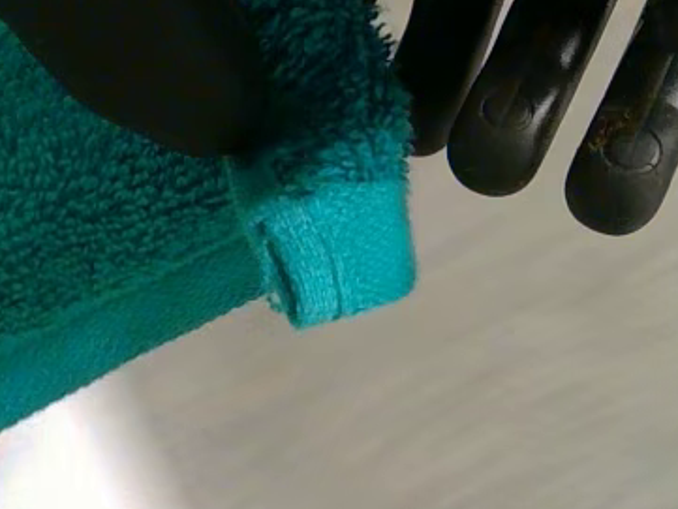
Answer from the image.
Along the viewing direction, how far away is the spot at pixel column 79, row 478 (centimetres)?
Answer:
52.4
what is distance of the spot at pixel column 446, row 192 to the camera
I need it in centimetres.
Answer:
56.9
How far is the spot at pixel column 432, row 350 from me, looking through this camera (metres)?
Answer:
0.590
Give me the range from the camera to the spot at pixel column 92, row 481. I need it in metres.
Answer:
0.535
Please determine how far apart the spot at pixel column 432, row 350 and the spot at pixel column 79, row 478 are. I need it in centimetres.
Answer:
27.0
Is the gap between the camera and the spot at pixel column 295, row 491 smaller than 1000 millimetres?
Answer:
yes
